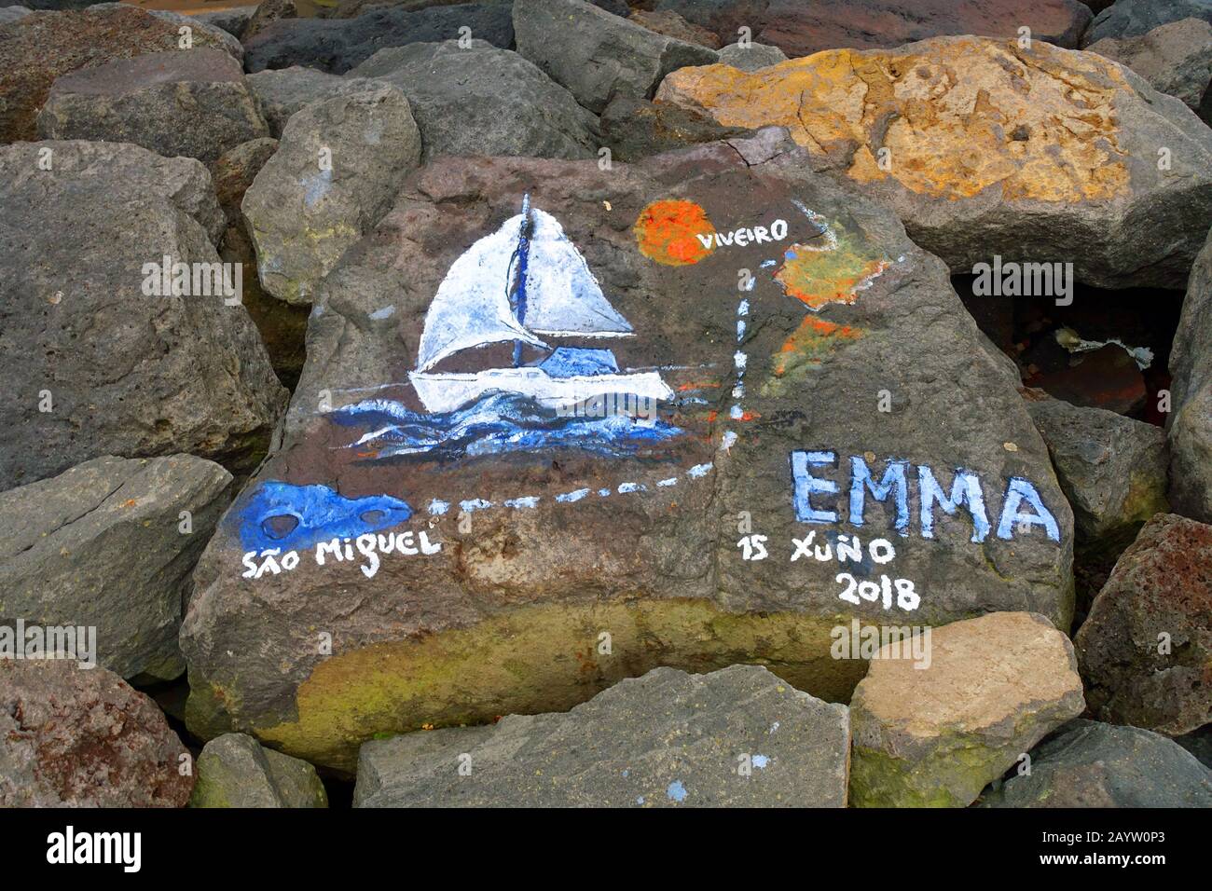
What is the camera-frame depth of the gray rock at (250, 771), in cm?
309.6
